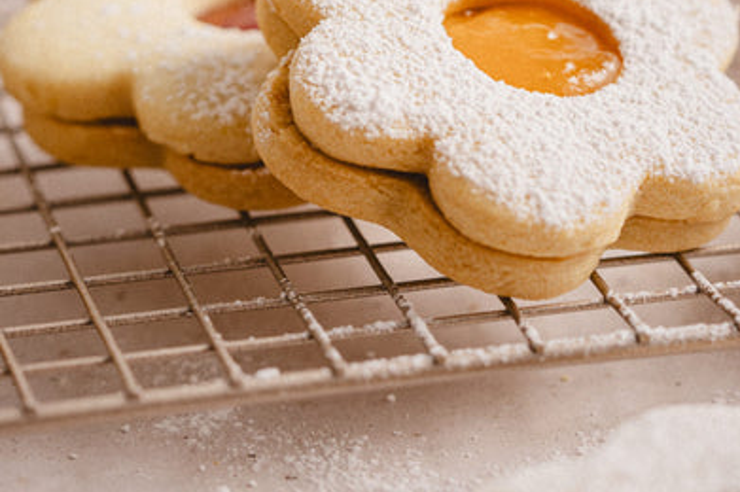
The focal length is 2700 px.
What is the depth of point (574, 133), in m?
0.346
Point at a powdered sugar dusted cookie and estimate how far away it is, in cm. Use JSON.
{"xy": [500, 78], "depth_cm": 36.0}
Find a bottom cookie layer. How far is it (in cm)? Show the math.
Location: (426, 218)
Endpoints: (256, 146), (699, 245)
Size in pixels = √((699 - 256)² + (245 - 146)²) = 454 px
True size ≈ 5.8 cm
Distance = focal length · true size / size in pixels = 2700 · 5.8 / 454 = 34.5 cm
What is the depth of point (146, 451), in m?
0.350
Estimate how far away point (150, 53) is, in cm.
37.9
